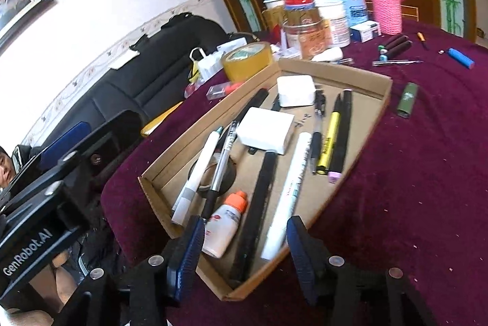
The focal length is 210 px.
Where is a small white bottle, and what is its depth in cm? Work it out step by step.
Pixel: (226, 224)
Endpoints: (212, 215), (237, 229)
Apparent size = sqrt((237 - 212)^2 + (229 - 215)^2) = 29 px
Physical size: about 2.7 cm
Distance from the camera = focal length * physical size / apparent size = 210 * 2.7 / 29 = 19.6 cm
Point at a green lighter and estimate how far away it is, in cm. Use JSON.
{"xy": [408, 99], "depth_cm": 21.2}
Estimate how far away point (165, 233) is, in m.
0.234
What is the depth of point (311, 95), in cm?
26.3
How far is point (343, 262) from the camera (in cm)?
7.1
